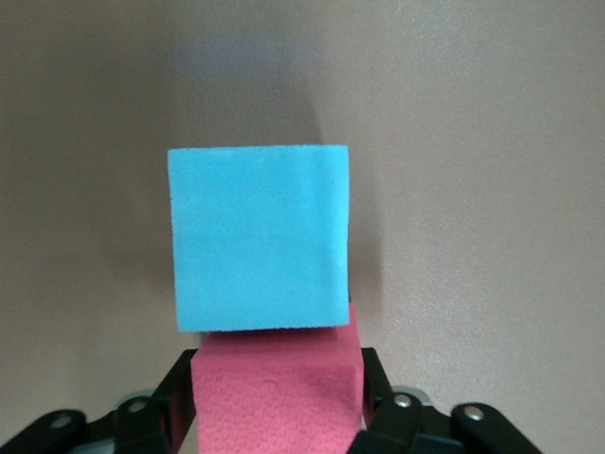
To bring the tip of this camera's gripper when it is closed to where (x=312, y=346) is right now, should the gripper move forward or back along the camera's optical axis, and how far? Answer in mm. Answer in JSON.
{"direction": "back", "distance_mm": 32}

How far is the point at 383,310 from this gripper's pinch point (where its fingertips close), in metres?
0.056

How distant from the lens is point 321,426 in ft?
0.412

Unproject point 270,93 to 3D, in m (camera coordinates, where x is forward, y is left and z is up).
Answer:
(0.176, 0.016, 0.065)

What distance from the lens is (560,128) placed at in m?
0.168

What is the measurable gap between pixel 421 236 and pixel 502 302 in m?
0.051

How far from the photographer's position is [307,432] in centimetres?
12.6

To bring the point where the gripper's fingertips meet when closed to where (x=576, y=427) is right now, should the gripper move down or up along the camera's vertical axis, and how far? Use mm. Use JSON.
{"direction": "down", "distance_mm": 38}

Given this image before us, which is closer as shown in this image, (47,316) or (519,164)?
(519,164)

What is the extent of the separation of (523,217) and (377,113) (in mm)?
85

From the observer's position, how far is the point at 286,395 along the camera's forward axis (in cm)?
12.4

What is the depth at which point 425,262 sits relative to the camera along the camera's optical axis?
0.581 feet

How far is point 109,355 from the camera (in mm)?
194

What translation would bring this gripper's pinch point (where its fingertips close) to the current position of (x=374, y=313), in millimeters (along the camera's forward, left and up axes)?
(17, -46, 18)

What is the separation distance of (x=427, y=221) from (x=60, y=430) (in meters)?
0.158

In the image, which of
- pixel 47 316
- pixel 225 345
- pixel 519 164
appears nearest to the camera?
pixel 225 345

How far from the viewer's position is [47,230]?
19.1cm

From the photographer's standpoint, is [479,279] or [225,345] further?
[479,279]

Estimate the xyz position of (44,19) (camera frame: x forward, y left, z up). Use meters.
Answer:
(0.182, 0.130, 0.105)

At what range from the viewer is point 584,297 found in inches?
6.83

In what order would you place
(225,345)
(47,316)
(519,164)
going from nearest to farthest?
(225,345) → (519,164) → (47,316)

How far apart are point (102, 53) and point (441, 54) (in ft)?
0.543

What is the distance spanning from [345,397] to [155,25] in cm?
18.8

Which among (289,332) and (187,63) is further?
(187,63)

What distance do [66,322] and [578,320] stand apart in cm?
26.0

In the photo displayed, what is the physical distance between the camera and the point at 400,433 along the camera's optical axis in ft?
0.302

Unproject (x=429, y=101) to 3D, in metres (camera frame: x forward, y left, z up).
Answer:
(0.171, -0.059, 0.060)
